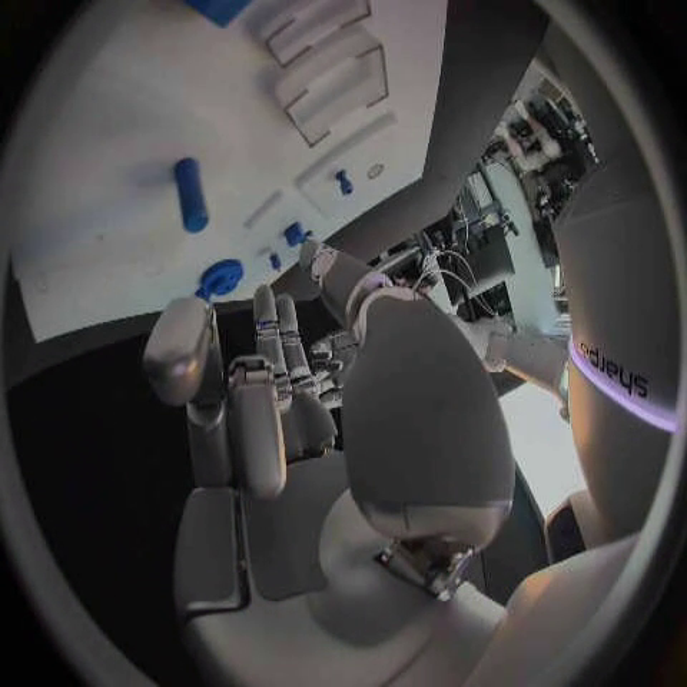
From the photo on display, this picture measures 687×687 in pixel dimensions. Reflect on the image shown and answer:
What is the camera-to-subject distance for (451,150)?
216 mm

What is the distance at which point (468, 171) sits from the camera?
11.68 inches

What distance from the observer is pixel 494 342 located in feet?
1.316

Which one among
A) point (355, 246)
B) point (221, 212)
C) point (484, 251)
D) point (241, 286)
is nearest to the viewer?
point (221, 212)

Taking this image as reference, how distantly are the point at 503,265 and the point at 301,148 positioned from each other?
1625 mm

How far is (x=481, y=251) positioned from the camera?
117.7cm

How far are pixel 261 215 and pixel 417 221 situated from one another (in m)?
0.469

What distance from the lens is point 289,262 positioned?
13.34 inches

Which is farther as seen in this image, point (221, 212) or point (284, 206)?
point (284, 206)

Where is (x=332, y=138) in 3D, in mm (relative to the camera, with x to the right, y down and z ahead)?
(-5, -143, 132)

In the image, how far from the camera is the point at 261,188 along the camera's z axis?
14.7 centimetres

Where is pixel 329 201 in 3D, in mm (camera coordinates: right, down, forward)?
(-11, -142, 217)

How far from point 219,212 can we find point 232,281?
109mm

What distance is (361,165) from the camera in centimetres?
17.5

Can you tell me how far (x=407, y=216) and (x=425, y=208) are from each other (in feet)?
0.189

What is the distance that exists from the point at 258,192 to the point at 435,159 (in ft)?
0.875

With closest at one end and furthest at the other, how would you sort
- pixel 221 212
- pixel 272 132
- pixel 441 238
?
pixel 272 132 < pixel 221 212 < pixel 441 238

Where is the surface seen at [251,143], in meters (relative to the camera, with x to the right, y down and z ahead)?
(-0.063, -0.114, 0.102)

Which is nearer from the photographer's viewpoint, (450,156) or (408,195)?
(450,156)

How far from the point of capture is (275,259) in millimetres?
250

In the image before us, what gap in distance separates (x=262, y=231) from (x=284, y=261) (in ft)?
0.362

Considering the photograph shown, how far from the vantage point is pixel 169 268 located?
0.492 ft

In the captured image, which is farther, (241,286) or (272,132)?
(241,286)
